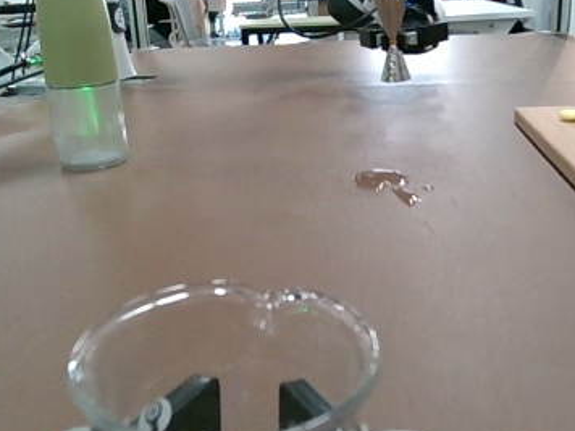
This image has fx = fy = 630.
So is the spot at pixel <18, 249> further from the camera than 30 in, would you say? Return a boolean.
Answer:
false
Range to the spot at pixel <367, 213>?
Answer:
46.2 cm
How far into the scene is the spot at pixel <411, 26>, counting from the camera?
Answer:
87.7 cm
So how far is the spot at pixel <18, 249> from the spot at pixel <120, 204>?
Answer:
10.0 cm
